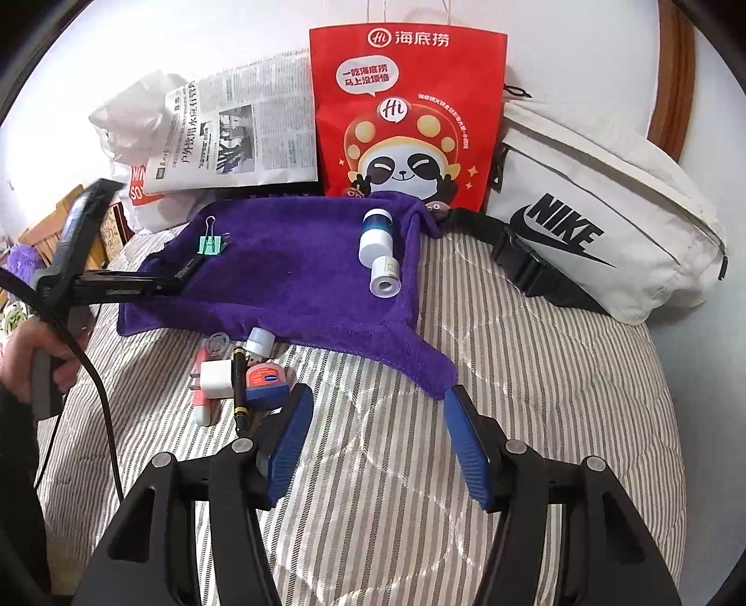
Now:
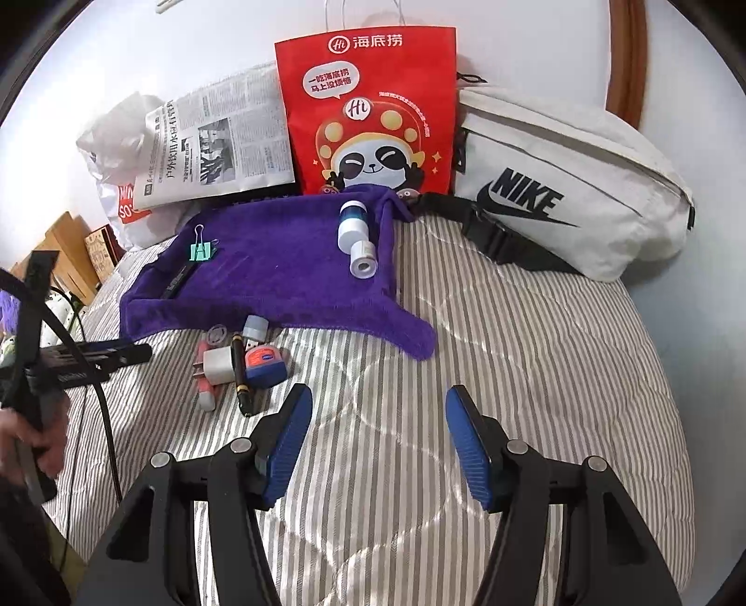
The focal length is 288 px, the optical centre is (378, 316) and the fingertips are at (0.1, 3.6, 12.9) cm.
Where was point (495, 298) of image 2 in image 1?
[521, 333]
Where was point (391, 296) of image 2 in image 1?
[412, 322]
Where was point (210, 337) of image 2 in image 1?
[210, 345]
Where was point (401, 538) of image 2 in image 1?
[396, 583]
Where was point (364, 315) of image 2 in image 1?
[380, 341]
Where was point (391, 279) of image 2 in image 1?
[414, 301]
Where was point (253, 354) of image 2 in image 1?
[255, 373]
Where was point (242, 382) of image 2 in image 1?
[241, 403]
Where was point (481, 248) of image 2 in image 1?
[511, 276]
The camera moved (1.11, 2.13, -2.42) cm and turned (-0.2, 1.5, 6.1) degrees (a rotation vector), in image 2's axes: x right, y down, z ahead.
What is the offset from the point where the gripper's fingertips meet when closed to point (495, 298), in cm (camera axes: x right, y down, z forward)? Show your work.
Match in image 1: (521, 333)
Lens distortion: too large to triangulate
Depth by eye ≈ 28.4 cm
Right of the camera ≈ 12.2 cm
Down from the camera ≈ -1.9 cm
From the fingertips = (right, down, depth) - fingertips = (12.2, -1.9, 28.4) - (0.1, 3.6, 12.9) = (12.1, -5.5, 15.5) cm
Between the fingers? no
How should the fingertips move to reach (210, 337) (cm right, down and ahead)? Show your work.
Match in image 1: (210, 345)
Lens distortion: too large to triangulate
Depth by eye ≈ 25.1 cm
Right of the camera ≈ -16.8 cm
Down from the camera ≈ 2.1 cm
From the fingertips = (right, down, depth) - fingertips = (-16.8, 2.1, 25.1) - (0.1, 3.6, 12.9) = (-16.9, -1.5, 12.2) cm
Between the fingers? no
